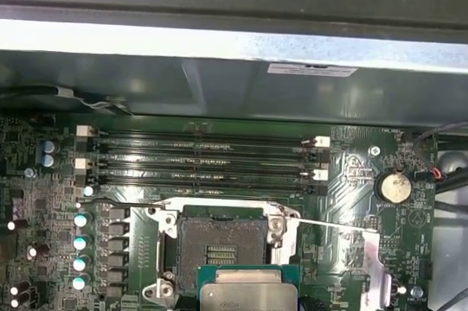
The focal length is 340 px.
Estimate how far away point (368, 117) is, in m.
0.204
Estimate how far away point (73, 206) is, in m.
0.229
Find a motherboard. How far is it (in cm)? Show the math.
Location: (108, 208)
Opposite edges: (4, 246), (430, 246)
Apparent size = 430 - 4 = 426 px
Physical size ~ 28.4 cm
Distance = focal length * physical size / apparent size = 340 * 28.4 / 426 = 22.7 cm
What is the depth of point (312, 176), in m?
0.218
